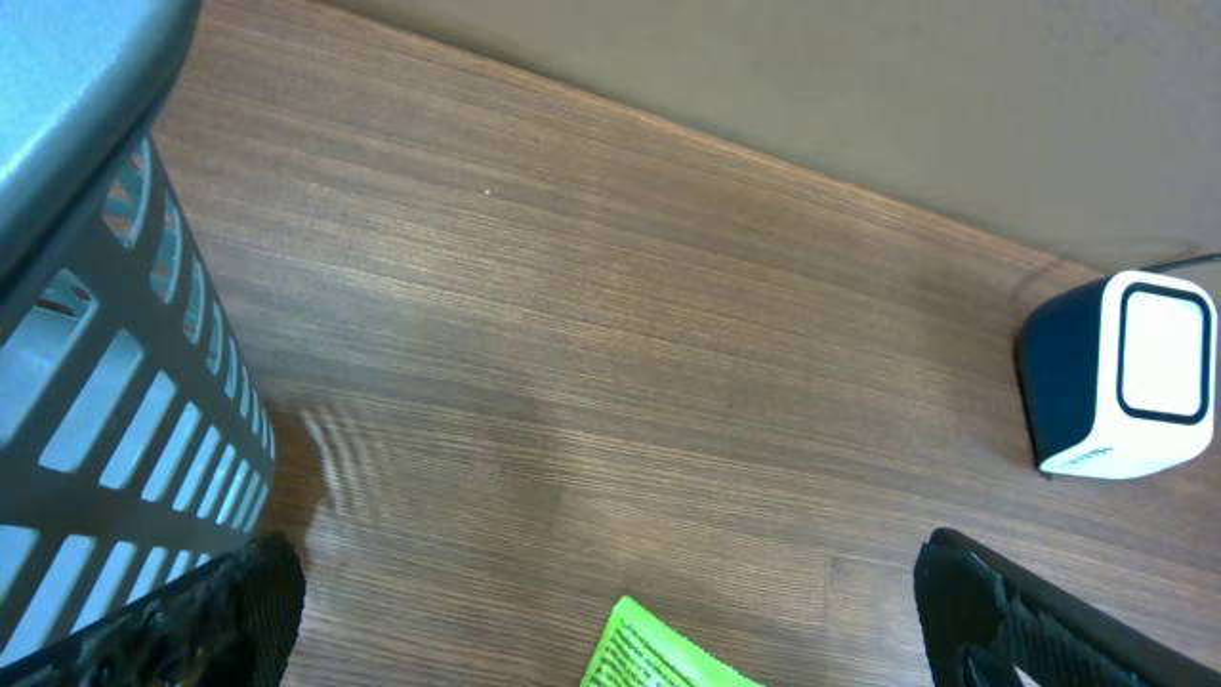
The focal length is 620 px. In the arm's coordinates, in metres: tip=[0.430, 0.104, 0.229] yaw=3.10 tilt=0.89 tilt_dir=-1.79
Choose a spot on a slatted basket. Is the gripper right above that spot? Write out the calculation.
Slatted basket: at (115, 384)
Going straight down, the gripper lands at: (503, 600)
Offset right in the picture ≈ -0.097 m
Offset up in the picture ≈ 0.035 m
Picture right, in the arm's axes = (cos(yaw), sin(yaw)) = (cos(3.10), sin(3.10)) = (-0.999, 0.042)
Picture up, in the arm's axes = (-sin(yaw), cos(yaw)) = (-0.042, -0.999)
Move = offset right · picture right + offset up · picture up = -0.097 · (-0.999, 0.042) + 0.035 · (-0.042, -0.999) = (0.095, -0.039) m
Goal = tip + move = (0.430, 0.104) + (0.095, -0.039) = (0.525, 0.065) m
Length of the move = √(0.095² + (-0.039)²) = 0.103 m
Lined up (within 0.02 m)? 0.103 ≥ 0.02, so no
